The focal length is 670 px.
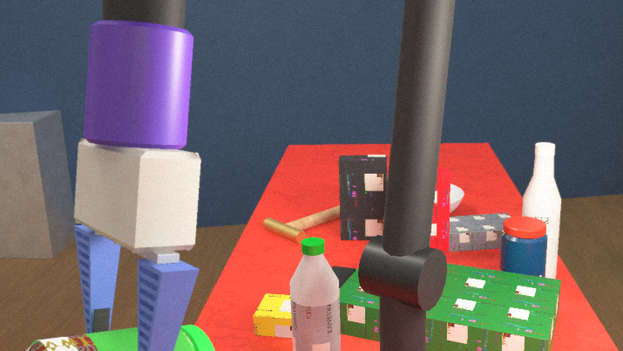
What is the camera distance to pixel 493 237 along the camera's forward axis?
1.276 m

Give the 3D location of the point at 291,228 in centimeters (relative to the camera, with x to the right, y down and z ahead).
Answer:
(-4.1, 10.6, 134.8)

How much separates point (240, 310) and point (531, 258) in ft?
1.533

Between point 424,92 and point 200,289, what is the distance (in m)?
2.325

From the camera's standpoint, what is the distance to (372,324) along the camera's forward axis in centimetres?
97.3

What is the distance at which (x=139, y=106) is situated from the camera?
40.8 cm

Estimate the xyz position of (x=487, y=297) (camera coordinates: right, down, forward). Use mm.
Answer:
(256, 177, 985)

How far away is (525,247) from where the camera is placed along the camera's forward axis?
1.053m

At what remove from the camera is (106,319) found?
0.486 metres

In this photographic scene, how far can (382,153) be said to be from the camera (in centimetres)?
197.7

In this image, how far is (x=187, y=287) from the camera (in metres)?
0.396

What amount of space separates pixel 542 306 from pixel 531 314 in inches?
1.22

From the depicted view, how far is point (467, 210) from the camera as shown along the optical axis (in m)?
1.487

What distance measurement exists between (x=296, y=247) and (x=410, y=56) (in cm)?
68.1

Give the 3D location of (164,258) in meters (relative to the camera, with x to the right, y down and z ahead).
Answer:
(-0.088, 0.049, 0.399)

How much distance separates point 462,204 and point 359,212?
0.318 meters

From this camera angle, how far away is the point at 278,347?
969 millimetres
